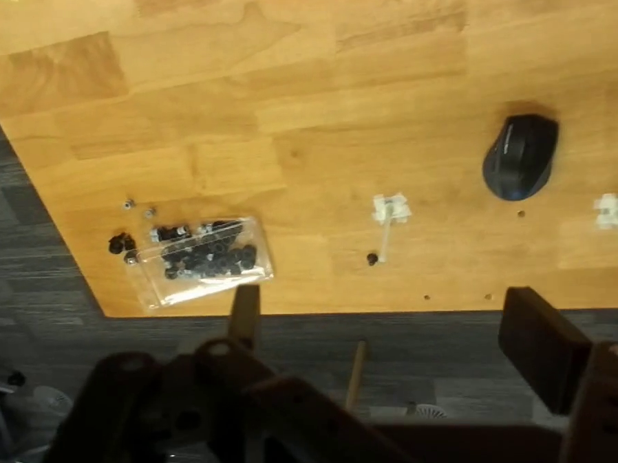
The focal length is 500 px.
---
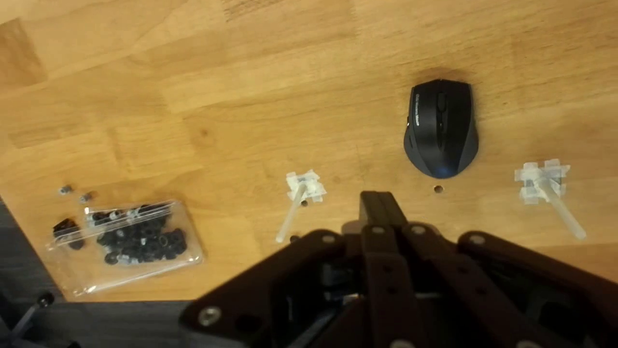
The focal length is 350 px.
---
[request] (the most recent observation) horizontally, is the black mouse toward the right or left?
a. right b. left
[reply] a. right
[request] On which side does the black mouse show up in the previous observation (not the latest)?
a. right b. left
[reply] a. right
